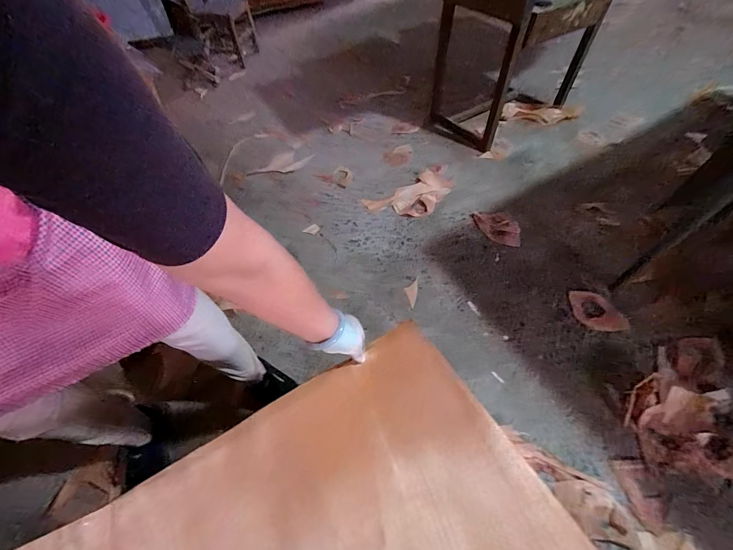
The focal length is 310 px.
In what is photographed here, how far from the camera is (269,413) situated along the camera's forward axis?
571 millimetres

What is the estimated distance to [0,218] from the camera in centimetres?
35.9

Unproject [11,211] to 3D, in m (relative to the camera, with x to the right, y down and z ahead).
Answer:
(-0.415, -0.074, 0.362)

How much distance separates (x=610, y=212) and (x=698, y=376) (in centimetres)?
61.6

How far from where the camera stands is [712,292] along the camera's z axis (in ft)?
3.169

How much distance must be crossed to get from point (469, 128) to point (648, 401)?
1405 mm

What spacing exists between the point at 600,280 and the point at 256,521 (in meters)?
1.192

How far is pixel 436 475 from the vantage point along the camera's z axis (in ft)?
1.678

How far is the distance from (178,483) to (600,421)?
38.62 inches

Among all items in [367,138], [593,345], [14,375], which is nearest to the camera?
[14,375]

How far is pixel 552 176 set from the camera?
1.411 meters

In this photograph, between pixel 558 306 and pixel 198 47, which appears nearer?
pixel 558 306

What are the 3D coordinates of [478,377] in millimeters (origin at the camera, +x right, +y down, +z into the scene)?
(323, 296, 897)

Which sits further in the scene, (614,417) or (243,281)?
(614,417)

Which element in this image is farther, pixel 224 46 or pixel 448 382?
pixel 224 46

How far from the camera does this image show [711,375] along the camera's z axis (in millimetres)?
885

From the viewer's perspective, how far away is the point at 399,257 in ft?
3.871

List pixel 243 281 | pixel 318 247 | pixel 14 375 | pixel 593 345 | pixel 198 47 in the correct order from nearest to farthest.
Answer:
pixel 243 281
pixel 14 375
pixel 593 345
pixel 318 247
pixel 198 47

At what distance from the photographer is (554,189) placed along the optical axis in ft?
4.457

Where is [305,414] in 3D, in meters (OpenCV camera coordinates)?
(-0.113, 0.257, 0.572)

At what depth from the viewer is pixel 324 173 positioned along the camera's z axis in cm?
148.3

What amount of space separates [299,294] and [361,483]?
0.353 meters

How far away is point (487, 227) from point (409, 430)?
3.056ft
